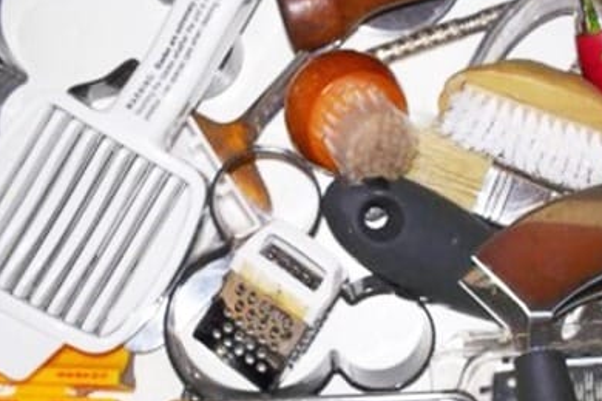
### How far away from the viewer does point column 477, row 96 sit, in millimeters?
Point column 477, row 96 sits 799 mm from the camera.

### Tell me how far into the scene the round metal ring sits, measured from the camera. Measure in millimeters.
The distance between the lens and the round metal ring is 828 mm.

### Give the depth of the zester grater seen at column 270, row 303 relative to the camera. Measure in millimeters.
The distance between the lens and the zester grater seen at column 270, row 303 is 804 mm.

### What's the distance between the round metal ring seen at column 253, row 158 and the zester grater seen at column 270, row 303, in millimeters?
The distance of the round metal ring seen at column 253, row 158 from the zester grater seen at column 270, row 303 is about 70 mm.

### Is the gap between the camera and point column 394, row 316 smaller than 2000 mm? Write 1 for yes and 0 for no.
1

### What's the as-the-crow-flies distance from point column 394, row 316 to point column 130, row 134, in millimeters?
The straight-line distance between point column 394, row 316 and point column 130, row 134 is 144 mm.

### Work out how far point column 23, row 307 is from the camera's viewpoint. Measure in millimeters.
Seen from the camera, point column 23, row 307 lies at a depth of 802 mm.

